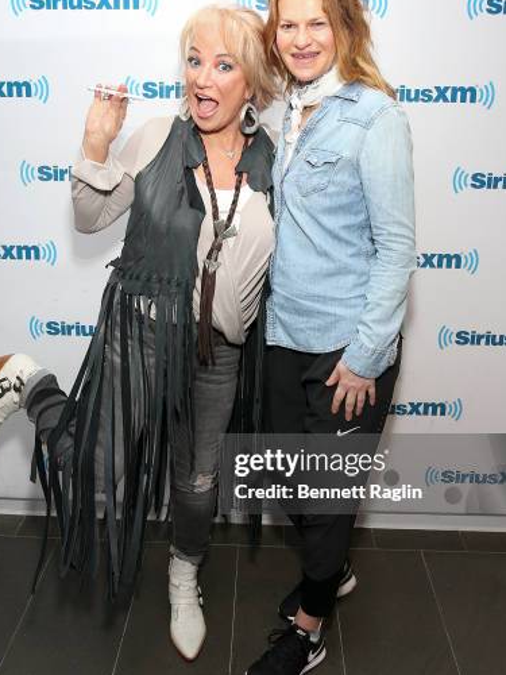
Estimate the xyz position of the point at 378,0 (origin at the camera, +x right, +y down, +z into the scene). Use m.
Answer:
(0.31, -0.83, 1.83)

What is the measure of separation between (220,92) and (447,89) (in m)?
0.69

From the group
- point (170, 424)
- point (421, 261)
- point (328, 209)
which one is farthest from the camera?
point (421, 261)

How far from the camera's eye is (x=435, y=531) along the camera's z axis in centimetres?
240

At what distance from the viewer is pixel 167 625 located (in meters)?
1.96

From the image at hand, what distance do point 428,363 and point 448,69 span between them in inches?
32.1

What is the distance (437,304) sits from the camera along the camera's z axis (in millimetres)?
2118

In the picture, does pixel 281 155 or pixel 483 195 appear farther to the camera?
pixel 483 195

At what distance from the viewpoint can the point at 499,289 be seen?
6.88 ft

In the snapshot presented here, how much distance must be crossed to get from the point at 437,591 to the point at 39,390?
4.07 ft

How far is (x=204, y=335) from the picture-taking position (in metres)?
1.66

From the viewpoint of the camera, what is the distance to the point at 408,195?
4.65 feet

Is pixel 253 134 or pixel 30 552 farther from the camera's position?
pixel 30 552

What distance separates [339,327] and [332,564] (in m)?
0.57

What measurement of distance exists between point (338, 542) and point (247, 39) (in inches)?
43.5

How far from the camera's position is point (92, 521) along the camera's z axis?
6.02 ft

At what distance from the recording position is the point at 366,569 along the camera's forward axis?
7.25 ft

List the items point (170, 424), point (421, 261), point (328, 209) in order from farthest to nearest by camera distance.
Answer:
point (421, 261)
point (170, 424)
point (328, 209)

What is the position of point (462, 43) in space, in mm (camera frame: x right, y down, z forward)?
(525, -737, 1868)

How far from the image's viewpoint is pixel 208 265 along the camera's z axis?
5.16ft

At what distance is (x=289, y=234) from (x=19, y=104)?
891mm

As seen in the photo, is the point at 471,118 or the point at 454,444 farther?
the point at 454,444

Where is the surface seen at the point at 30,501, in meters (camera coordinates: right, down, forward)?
(-0.72, 0.53, 2.41)
